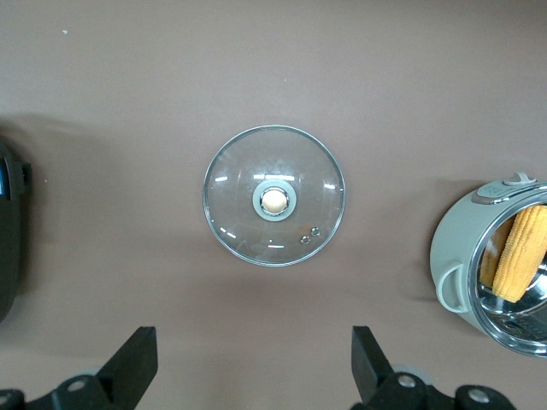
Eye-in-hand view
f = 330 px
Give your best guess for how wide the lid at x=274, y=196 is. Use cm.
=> roughly 24.0 cm
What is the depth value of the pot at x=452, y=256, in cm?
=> roughly 49.3 cm
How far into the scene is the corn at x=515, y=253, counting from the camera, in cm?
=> roughly 52.8 cm
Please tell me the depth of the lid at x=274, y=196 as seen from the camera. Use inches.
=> roughly 20.5 in
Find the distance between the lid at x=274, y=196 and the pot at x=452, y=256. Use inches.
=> roughly 11.1 in
